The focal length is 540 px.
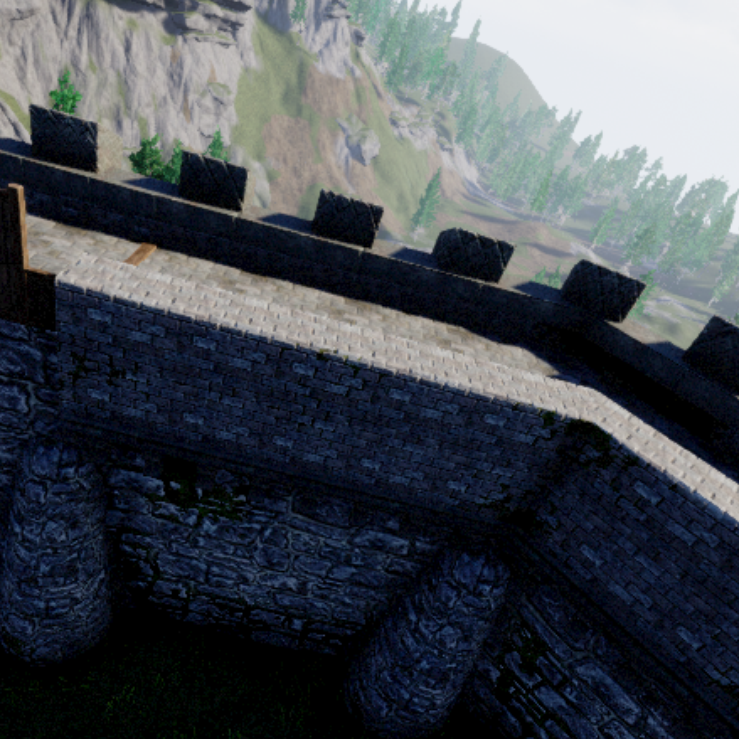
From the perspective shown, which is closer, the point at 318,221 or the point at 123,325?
the point at 123,325

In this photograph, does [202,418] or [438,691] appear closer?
[202,418]

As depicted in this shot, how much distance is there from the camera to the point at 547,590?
1021 centimetres

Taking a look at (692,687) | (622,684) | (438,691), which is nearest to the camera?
(692,687)

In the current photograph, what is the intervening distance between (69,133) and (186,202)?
2.54m

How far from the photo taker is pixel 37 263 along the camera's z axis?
9.20m

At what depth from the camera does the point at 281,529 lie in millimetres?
10754

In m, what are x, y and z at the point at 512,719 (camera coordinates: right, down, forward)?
(2.94, 7.36, 11.50)

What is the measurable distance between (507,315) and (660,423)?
368 cm

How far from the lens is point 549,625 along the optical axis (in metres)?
10.4

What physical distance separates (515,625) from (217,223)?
10.1 metres

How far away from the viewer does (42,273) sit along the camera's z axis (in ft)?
25.0

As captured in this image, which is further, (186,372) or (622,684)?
(622,684)

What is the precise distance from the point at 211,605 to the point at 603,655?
27.0 feet

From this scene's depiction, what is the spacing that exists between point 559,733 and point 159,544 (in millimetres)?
8846

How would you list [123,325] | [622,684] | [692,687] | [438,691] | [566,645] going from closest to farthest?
[123,325], [692,687], [622,684], [566,645], [438,691]

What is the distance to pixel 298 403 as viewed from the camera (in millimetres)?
8361

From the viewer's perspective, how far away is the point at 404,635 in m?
11.1

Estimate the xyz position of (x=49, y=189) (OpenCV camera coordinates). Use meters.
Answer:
(-6.52, -3.65, 10.45)

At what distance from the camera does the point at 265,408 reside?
8428 mm

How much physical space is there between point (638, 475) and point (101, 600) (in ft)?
34.9

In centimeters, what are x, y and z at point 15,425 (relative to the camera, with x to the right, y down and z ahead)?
(-653, 103, 935)

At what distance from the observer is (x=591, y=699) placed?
10078mm
